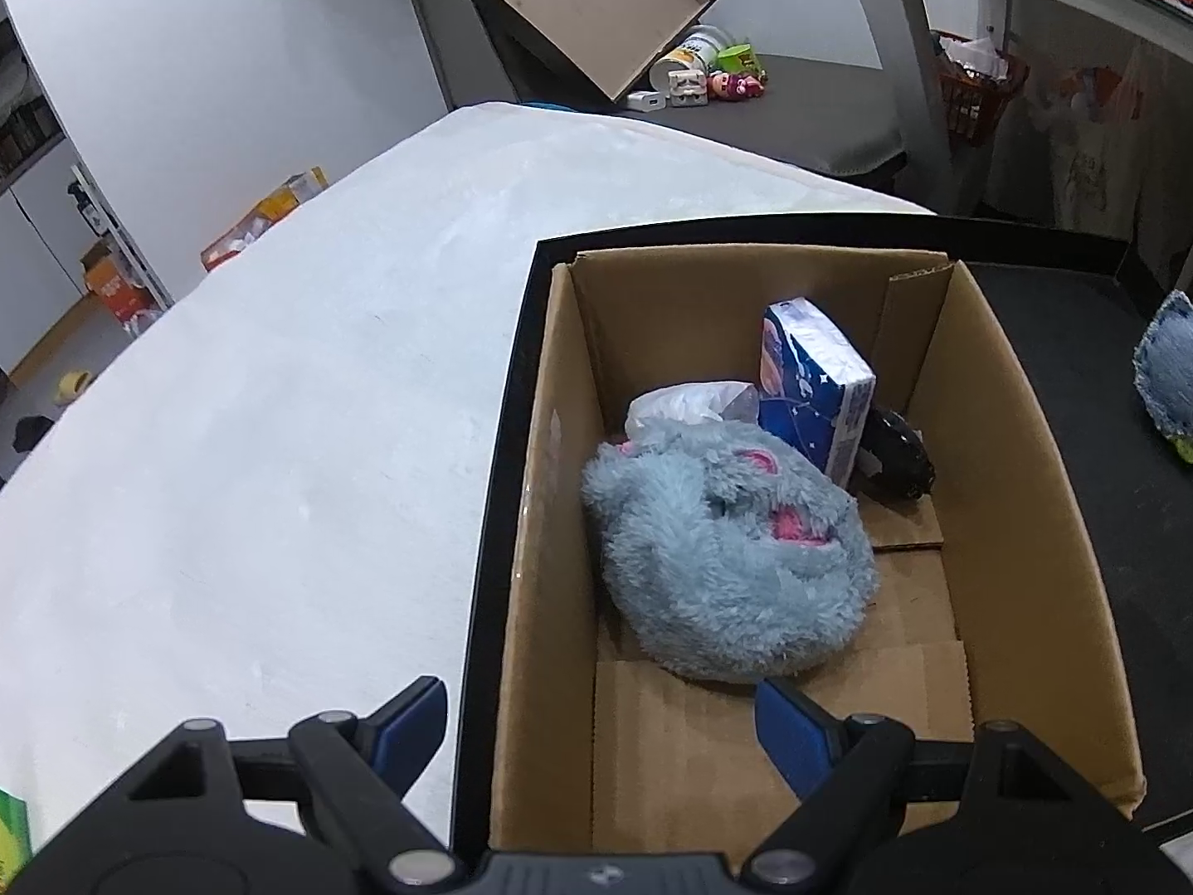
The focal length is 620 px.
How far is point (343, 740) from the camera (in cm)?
8.6
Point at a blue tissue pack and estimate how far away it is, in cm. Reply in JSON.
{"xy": [815, 388], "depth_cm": 19.7}
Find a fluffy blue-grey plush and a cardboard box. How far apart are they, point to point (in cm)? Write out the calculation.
Fluffy blue-grey plush: pixel (691, 508), depth ≈ 18.4 cm
Cardboard box: pixel (990, 620), depth ≈ 18.5 cm
Difference in the image plane ≈ 11.7 cm
Depth difference = 18.5 − 18.4 = 0.1 cm
Straight-line distance = √(difference in the image plane² + depth difference²) = √(11.7² + 0.1²) = 11.7 cm
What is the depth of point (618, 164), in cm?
45.4
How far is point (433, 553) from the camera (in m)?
0.28
